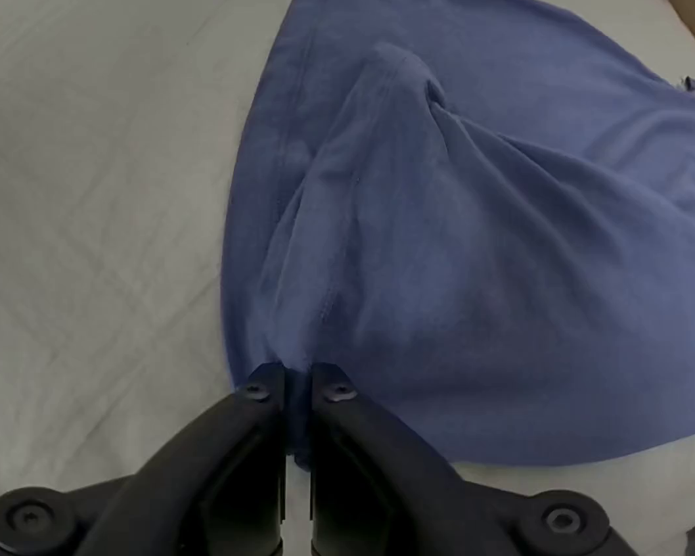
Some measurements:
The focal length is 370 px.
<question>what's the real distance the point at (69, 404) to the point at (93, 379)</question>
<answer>1.3 cm</answer>
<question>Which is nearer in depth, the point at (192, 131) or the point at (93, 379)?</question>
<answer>The point at (93, 379)</answer>
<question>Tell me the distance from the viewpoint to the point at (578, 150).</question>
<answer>19.0 cm</answer>
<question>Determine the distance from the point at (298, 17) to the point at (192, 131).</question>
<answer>9.6 cm</answer>
